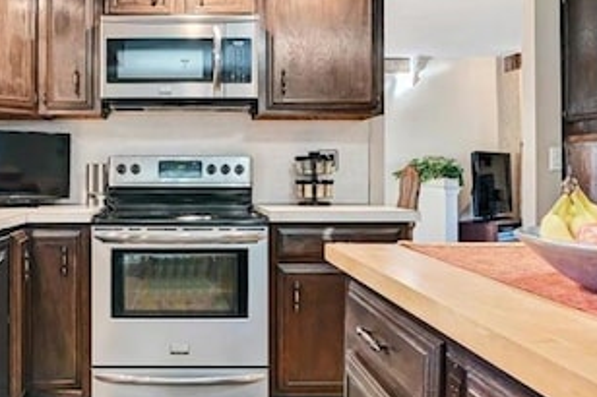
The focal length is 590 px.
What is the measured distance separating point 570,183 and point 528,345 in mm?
562

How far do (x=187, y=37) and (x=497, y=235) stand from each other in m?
4.35

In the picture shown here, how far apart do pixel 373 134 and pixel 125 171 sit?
1361mm

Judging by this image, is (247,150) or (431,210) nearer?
(247,150)

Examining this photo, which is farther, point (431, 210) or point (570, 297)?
point (431, 210)

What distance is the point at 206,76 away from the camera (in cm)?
274

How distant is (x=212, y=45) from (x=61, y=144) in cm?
98

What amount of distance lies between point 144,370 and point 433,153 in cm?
678

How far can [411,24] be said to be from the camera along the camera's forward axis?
5.69m

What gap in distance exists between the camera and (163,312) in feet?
8.26

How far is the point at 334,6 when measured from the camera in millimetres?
2896

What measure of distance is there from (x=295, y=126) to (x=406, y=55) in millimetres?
4831

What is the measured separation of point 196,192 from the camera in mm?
2991

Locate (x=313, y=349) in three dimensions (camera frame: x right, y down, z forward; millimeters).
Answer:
(43, 663, 2702)

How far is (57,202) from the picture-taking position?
9.66 feet

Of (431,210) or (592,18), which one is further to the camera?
(431,210)

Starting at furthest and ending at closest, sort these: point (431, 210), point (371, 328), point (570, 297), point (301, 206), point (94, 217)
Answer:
point (431, 210) > point (301, 206) > point (94, 217) > point (371, 328) > point (570, 297)

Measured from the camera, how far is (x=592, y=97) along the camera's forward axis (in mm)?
3149

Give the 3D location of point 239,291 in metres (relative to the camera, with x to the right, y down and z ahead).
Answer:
(-0.27, 0.40, 2.59)

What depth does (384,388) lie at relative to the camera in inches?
47.7

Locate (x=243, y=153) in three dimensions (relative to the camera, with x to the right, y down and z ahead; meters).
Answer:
(-0.31, -0.24, 3.16)

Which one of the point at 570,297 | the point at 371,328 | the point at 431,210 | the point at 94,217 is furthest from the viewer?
the point at 431,210

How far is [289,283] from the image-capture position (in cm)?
266
